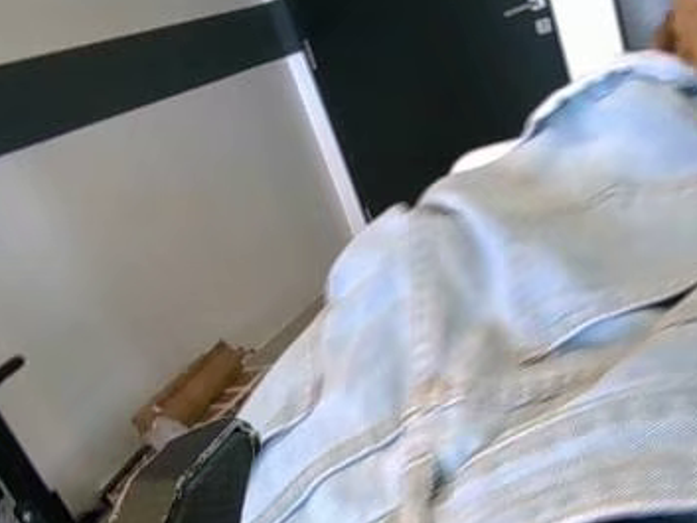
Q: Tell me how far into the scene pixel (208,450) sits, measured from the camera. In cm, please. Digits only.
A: 9.6
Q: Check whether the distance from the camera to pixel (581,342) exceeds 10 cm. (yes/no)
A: yes
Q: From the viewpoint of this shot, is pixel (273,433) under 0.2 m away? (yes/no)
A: no
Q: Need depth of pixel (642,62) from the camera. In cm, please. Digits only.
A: 42.7
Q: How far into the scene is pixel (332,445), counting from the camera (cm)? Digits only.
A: 28.6
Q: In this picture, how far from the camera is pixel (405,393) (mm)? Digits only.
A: 288
